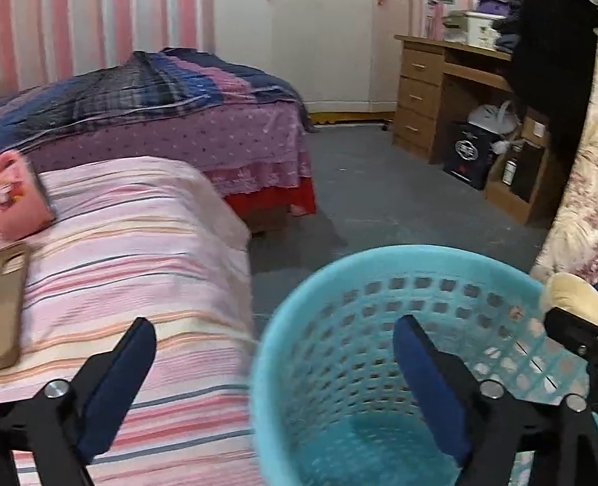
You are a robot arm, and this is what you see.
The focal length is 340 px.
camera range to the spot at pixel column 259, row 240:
112.0 cm
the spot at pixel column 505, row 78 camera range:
106.6 cm
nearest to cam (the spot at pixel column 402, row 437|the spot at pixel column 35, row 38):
the spot at pixel column 402, row 437
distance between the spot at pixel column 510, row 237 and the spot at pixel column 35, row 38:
331.6 cm
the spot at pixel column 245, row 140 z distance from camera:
84.7 cm
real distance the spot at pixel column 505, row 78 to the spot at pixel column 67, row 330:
152.7 cm
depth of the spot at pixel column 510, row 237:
120.3 cm
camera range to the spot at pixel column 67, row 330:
17.3 cm
